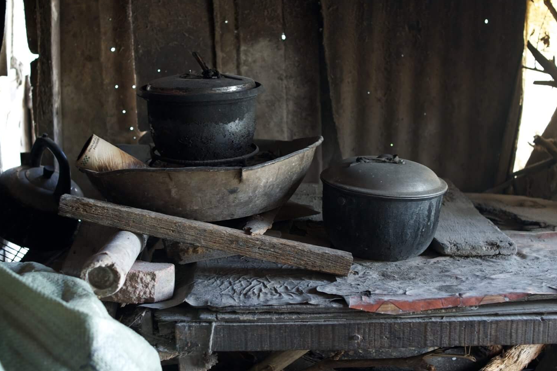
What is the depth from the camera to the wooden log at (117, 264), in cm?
186.7
